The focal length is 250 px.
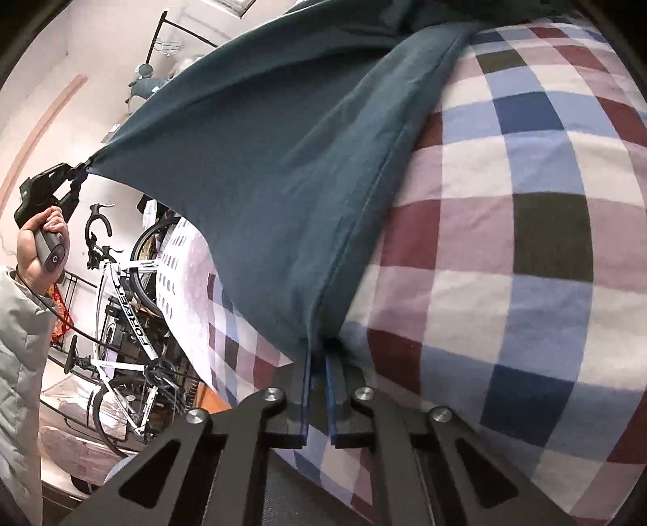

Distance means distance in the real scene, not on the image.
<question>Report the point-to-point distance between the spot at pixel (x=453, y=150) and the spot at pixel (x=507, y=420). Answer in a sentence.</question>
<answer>It's about 3.9 inches.</answer>
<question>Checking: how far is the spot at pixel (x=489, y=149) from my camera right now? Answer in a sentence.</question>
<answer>It's roughly 2.6 inches from the lens.</answer>
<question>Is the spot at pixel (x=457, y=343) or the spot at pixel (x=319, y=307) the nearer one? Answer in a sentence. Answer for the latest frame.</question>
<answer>It's the spot at pixel (x=457, y=343).</answer>
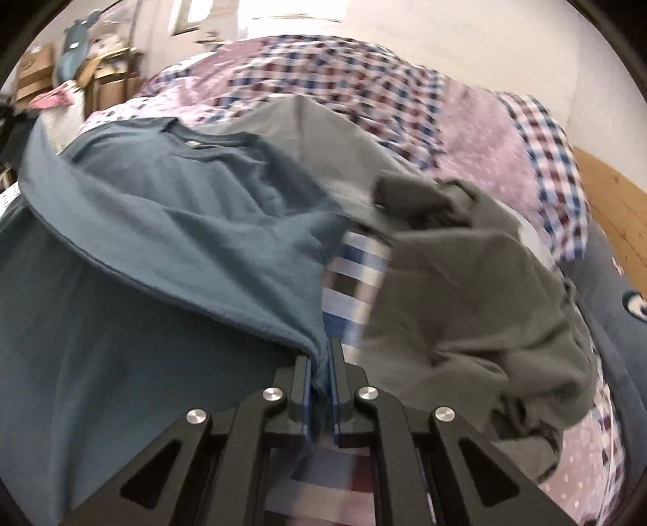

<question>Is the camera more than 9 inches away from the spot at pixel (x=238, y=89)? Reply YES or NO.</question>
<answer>YES</answer>
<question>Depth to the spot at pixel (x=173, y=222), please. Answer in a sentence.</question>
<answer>It's about 5.6 inches away.</answer>
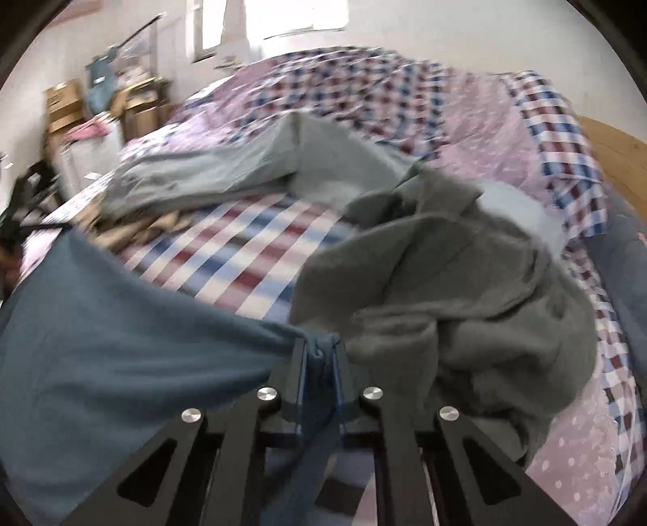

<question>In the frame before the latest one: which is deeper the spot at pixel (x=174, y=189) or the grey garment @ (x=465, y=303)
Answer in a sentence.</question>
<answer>My answer is the spot at pixel (x=174, y=189).</answer>
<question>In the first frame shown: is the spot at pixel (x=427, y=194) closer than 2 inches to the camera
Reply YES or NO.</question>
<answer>NO</answer>
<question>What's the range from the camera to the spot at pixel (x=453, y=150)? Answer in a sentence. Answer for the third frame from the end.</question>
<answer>The depth is 3.1 inches.</answer>
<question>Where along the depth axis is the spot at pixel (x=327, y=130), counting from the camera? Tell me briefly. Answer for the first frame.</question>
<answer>Roughly 4.9 inches from the viewpoint.</answer>
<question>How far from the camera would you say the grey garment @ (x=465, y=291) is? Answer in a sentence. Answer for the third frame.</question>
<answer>I'd estimate 6.4 inches.</answer>
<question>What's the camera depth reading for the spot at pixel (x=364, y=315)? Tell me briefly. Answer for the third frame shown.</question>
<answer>Roughly 6.5 inches from the viewpoint.</answer>
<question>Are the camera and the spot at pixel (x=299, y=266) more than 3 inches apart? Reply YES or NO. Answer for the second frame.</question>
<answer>YES</answer>
